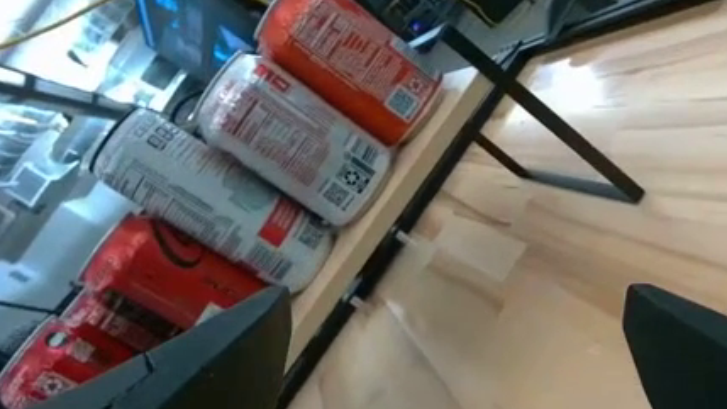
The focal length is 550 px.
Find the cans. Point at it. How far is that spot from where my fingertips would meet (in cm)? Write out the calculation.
Where the fingertips would meet: pixel (464, 304), depth ≈ 10.9 cm
Cans: pixel (299, 89), depth ≈ 35.2 cm
Ahead = object depth − fingertip depth = 35.2 − 10.9 = 24.3 cm
Right of the fingertips ≈ -8.2 cm
Down from the fingertips ≈ -9.6 cm
Total distance = √(ahead² + right² + down²) = √(24.3² + (-8.2)² + (-9.6)²) = 27.4 cm
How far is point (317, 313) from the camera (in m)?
0.34
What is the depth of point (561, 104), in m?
0.59
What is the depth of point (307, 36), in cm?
34.5
